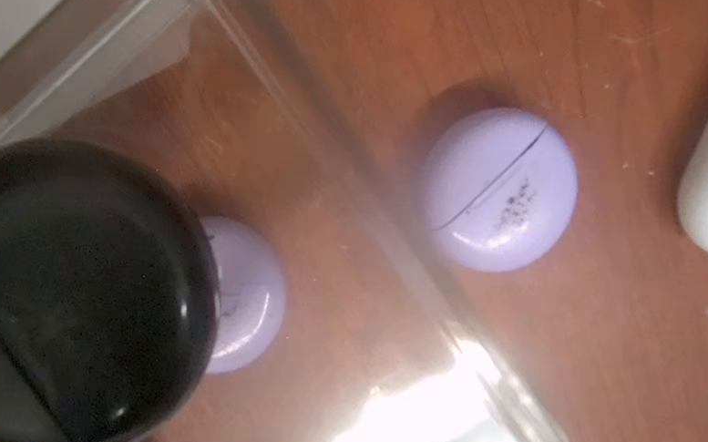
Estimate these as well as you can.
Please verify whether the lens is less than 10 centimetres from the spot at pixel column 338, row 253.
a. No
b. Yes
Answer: a
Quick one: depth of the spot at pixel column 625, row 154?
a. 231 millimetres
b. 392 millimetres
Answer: a
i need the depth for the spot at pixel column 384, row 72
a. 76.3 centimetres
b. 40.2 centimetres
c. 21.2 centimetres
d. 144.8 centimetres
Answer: c
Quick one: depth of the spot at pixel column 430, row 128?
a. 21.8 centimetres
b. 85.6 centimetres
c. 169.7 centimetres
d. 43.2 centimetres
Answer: a
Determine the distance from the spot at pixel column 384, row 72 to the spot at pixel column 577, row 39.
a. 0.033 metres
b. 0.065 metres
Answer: b
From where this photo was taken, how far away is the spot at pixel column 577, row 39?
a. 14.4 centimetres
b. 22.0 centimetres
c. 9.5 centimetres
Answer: b
